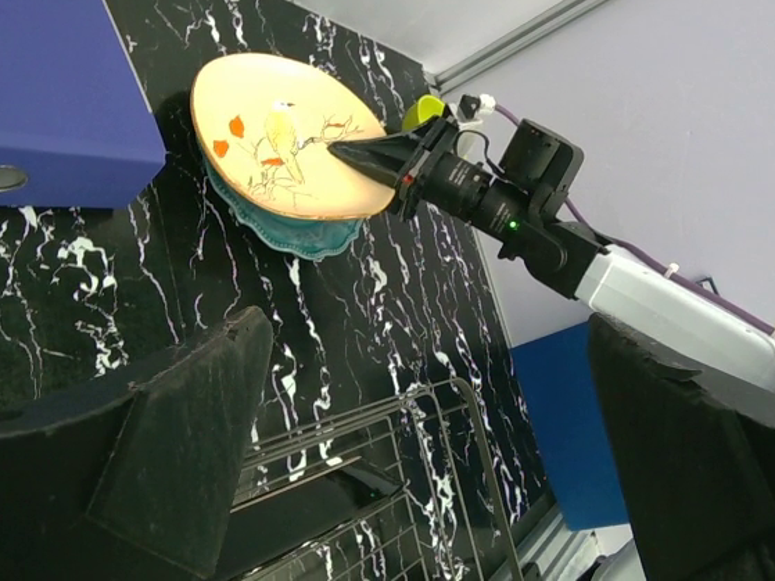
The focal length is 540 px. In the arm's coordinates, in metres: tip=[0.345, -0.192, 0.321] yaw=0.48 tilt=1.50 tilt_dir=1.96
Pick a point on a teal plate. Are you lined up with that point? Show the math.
Teal plate: pixel (314, 240)
Going straight down, the gripper lands at: (9, 469)
Gap right in the picture ≈ 0.163 m
Gap up in the picture ≈ 0.240 m
Picture right, in the arm's axes = (cos(yaw), sin(yaw)) = (cos(0.48), sin(0.48)) = (0.887, 0.462)
Picture up, in the arm's axes = (-sin(yaw), cos(yaw)) = (-0.462, 0.887)
Move = gap right · picture right + gap up · picture up = 0.163 · (0.887, 0.462) + 0.240 · (-0.462, 0.887) = (0.034, 0.288) m
Goal = tip + move = (0.345, -0.192) + (0.034, 0.288) = (0.379, 0.096) m
Length of the move = √(0.034² + 0.288²) = 0.290 m
Lined up (within 0.02 m)? 0.290 ≥ 0.02, so no
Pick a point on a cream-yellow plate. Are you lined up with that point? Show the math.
Cream-yellow plate: pixel (271, 113)
Going straight down, the gripper lands at: (9, 469)
Gap right in the picture ≈ 0.079 m
Gap up in the picture ≈ 0.341 m
Picture right, in the arm's axes = (cos(yaw), sin(yaw)) = (cos(0.48), sin(0.48)) = (0.887, 0.462)
Picture up, in the arm's axes = (-sin(yaw), cos(yaw)) = (-0.462, 0.887)
Move = gap right · picture right + gap up · picture up = 0.079 · (0.887, 0.462) + 0.341 · (-0.462, 0.887) = (-0.087, 0.339) m
Goal = tip + move = (0.345, -0.192) + (-0.087, 0.339) = (0.258, 0.147) m
Length of the move = √((-0.087)² + 0.339²) = 0.350 m
Lined up (within 0.02 m)? 0.350 ≥ 0.02, so no
